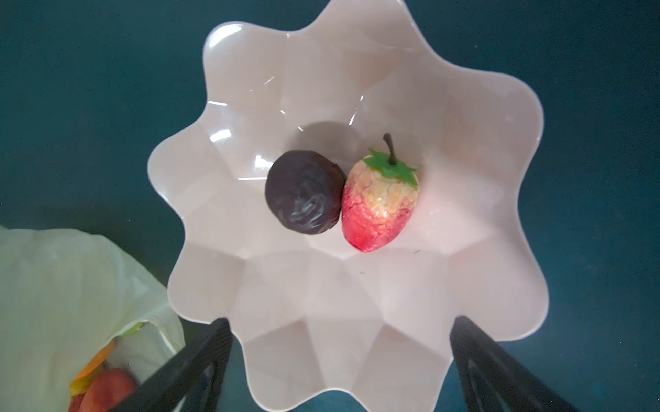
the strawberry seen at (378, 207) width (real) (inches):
2.4
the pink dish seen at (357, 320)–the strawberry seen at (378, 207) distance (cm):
8.9
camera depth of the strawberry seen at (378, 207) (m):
0.144
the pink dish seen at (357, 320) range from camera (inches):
7.0
